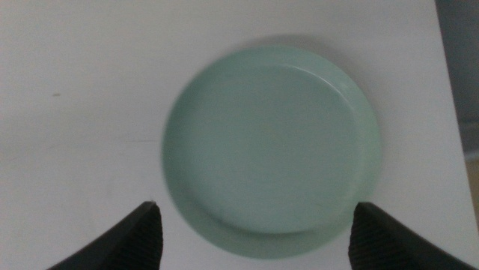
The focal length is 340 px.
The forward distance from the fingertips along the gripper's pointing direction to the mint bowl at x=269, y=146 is 17.7 centimetres.
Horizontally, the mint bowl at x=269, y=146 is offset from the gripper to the right.
